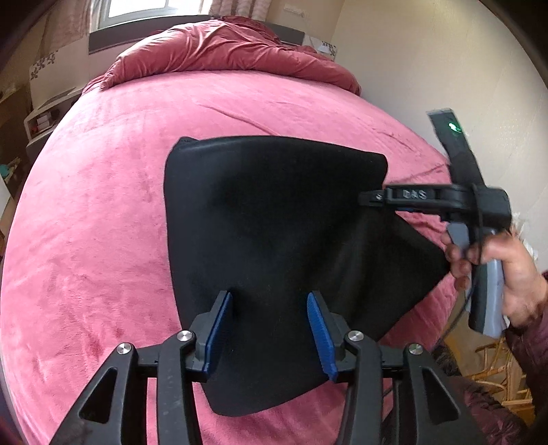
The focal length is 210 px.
What's the depth of the spot at pixel (329, 393) in this frame? Report lengths in cm.
15.5 centimeters
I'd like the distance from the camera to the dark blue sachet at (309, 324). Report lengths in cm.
I don't see the dark blue sachet anywhere in the frame.
What's the camera's distance to the spot at pixel (205, 292)? Report lengths in cm.
13.7 centimeters
Check whether the camera can see a pink bed.
yes
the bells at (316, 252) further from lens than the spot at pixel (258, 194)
I'd need a view that shows the bells, and this one doesn't.
